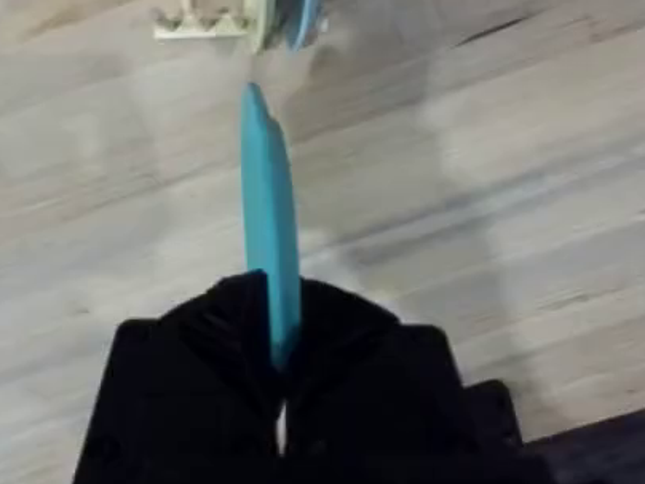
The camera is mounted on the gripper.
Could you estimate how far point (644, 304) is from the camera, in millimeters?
509mm
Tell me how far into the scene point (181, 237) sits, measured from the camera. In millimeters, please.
463mm
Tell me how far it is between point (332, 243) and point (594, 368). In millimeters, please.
253mm
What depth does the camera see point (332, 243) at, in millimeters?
475mm
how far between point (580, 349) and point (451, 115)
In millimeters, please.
230mm
